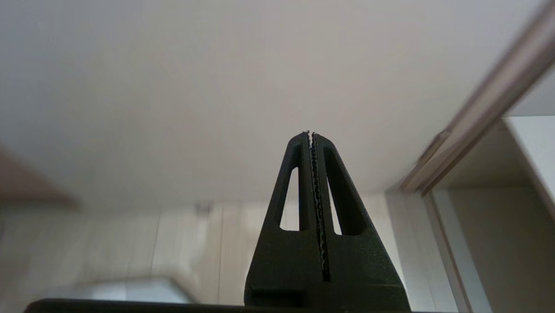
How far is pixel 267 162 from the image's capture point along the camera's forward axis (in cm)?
69.3

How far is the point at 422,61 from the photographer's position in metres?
0.453

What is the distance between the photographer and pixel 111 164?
64.9 centimetres

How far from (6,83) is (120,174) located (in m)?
0.298

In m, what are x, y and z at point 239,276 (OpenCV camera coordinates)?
(-0.105, 0.336, 0.811)

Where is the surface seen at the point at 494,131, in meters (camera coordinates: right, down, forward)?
(0.456, -0.053, 0.595)

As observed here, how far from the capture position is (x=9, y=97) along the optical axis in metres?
0.457

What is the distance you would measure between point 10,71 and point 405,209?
0.954 m

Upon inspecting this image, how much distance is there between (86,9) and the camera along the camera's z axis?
350 mm

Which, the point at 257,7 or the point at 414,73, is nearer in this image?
the point at 257,7

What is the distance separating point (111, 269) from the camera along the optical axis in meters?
0.818

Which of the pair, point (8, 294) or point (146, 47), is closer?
point (146, 47)

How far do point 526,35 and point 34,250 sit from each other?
4.049 ft

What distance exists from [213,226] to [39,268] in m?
0.500

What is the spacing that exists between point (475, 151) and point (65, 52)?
81.5 centimetres

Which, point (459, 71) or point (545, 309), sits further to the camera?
point (545, 309)

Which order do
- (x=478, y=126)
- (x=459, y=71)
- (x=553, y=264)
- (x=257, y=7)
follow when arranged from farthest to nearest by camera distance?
(x=553, y=264) > (x=478, y=126) > (x=459, y=71) > (x=257, y=7)

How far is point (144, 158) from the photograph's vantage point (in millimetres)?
637

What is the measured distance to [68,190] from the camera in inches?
29.36

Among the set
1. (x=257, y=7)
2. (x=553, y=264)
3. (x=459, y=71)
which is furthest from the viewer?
(x=553, y=264)

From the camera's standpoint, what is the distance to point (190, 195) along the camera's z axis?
0.819m

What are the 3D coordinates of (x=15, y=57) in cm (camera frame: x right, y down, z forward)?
(-35.9, -13.5, 39.9)

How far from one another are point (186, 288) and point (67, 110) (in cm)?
54.4
